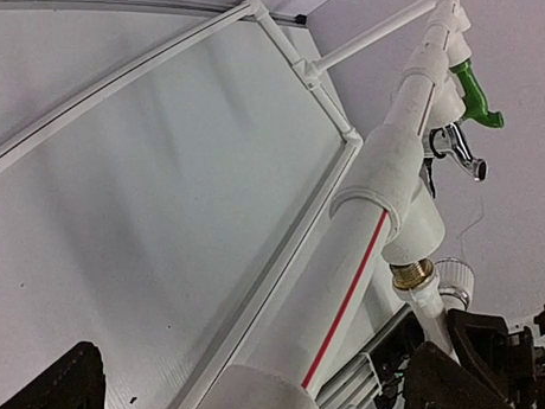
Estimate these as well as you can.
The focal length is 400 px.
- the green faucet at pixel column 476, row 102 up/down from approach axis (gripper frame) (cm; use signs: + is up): -3
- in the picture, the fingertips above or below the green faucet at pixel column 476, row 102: below
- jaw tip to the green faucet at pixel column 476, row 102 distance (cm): 43
